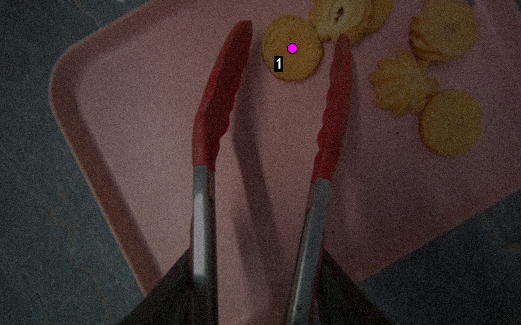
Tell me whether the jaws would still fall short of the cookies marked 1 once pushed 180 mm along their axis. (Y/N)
N
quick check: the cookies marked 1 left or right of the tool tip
right
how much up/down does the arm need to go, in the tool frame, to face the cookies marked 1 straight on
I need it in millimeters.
up 95 mm
